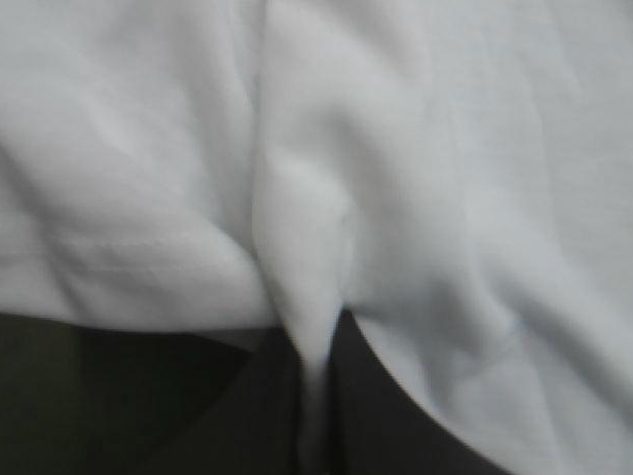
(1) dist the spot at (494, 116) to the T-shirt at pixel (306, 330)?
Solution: Roughly 2.7 in.
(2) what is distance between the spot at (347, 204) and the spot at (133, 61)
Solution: Roughly 2.2 in.
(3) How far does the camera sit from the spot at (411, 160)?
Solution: Roughly 4.3 in.
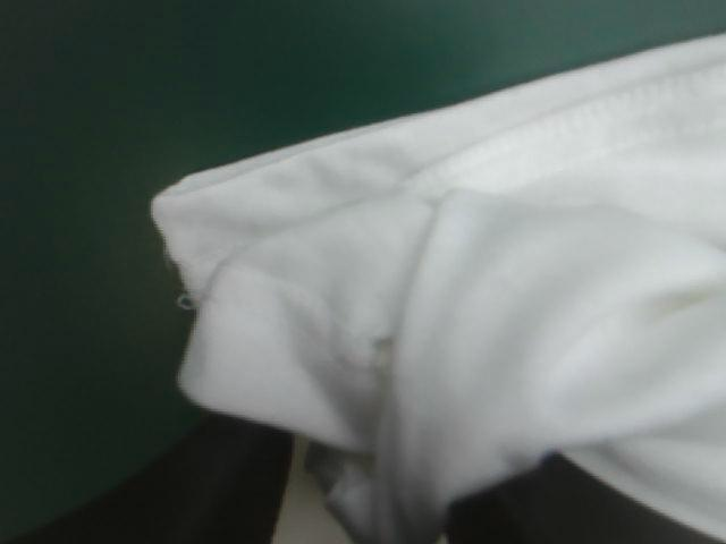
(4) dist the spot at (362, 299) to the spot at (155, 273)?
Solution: Roughly 1.8 in.
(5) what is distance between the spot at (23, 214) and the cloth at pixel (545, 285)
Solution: Roughly 4.3 in.
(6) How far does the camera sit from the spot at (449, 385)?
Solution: Roughly 3.9 in.
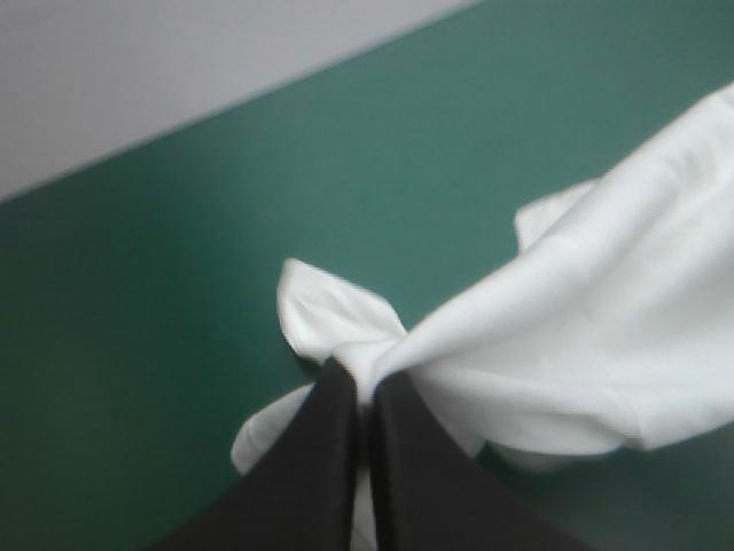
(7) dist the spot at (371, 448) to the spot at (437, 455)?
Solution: Roughly 1.2 in.
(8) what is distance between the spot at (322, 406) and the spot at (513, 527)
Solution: Roughly 1.5 in.
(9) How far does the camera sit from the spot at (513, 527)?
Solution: Roughly 2.4 in.
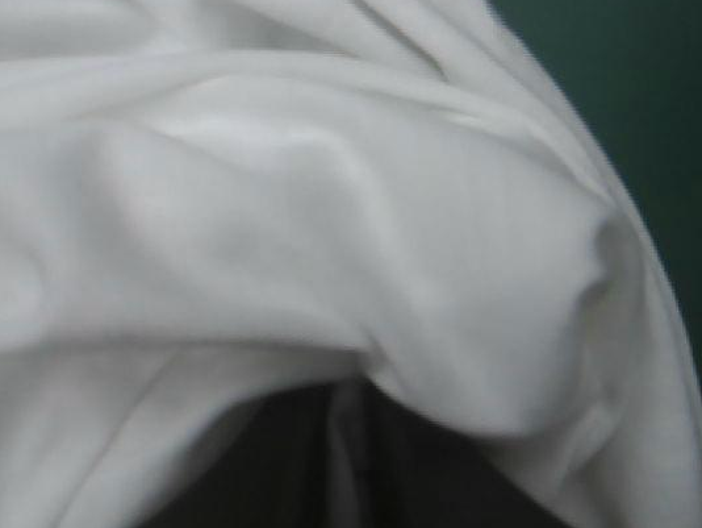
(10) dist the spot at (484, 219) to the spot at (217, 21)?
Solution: Roughly 2.1 in.
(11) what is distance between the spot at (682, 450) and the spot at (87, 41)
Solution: Roughly 4.4 in.
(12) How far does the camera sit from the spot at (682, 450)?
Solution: Roughly 4.0 in.
